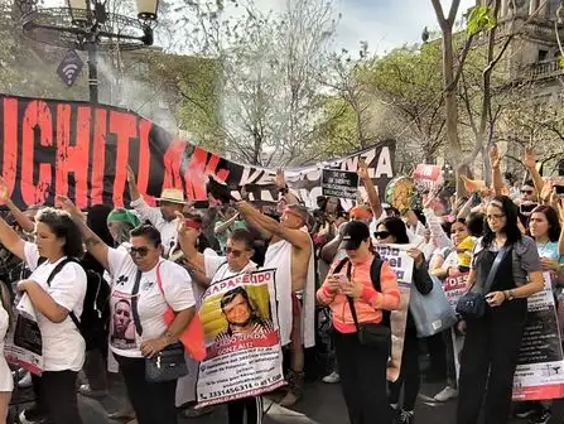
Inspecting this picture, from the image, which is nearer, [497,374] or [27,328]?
[27,328]

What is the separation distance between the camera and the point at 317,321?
675 cm

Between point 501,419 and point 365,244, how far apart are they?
7.01ft

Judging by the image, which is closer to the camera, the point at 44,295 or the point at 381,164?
the point at 44,295

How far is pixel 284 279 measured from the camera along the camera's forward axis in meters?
5.37

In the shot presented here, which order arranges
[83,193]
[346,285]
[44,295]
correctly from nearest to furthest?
1. [44,295]
2. [346,285]
3. [83,193]

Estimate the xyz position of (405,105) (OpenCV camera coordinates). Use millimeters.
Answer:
(5600, -4647, 25886)

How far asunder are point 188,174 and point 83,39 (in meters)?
3.00

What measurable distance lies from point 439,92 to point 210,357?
22.6 meters

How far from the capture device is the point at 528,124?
25.6 m

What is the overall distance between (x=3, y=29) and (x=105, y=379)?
13.9m

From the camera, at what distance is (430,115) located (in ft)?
84.7

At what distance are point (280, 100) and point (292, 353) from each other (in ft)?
50.6

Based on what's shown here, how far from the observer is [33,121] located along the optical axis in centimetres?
507

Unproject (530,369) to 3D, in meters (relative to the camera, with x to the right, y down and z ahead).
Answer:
(2.32, 1.47, 4.95)

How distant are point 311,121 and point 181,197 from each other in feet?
54.3

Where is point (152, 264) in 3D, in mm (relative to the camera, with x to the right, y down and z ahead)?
(-934, 394, 3996)

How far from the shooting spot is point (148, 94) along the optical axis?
78.5 ft

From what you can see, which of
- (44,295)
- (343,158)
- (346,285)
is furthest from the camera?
(343,158)

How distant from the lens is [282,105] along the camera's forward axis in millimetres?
20400

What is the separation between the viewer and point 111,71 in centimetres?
1977

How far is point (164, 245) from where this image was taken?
587 cm

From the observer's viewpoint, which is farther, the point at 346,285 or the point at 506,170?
the point at 506,170
